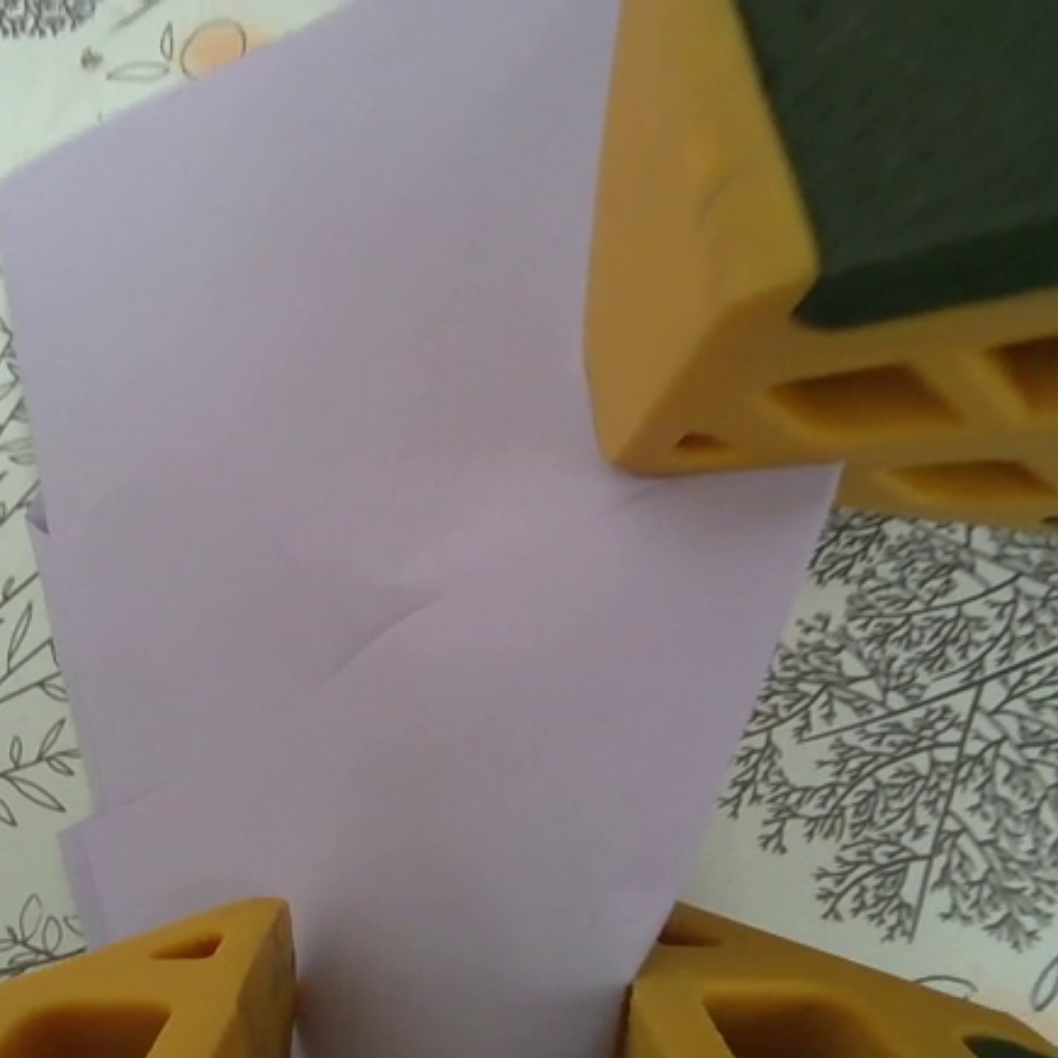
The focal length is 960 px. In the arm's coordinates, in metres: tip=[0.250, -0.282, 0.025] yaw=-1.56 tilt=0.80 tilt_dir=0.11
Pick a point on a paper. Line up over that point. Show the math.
Paper: at (412, 670)
Spot straight below the gripper: (434, 940)
Gap right in the image: about -0.002 m
Gap up in the image: about 0.027 m
Image right, in the arm's axes = (cos(yaw), sin(yaw)) = (cos(-1.56), sin(-1.56)) = (0.011, -1.000)
Image up, in the arm's axes = (-sin(yaw), cos(yaw)) = (1.000, 0.011)
Move = gap right * image right + gap up * image up = -0.002 * (0.011, -1.000) + 0.027 * (1.000, 0.011) = (0.027, 0.002) m
Goal = tip + move = (0.250, -0.282) + (0.027, 0.002) = (0.277, -0.280) m
Distance to move = sqrt(0.027^2 + 0.002^2) = 0.027 m
Lined up already (within 0.02 m)? 0.027 >= 0.02, so no
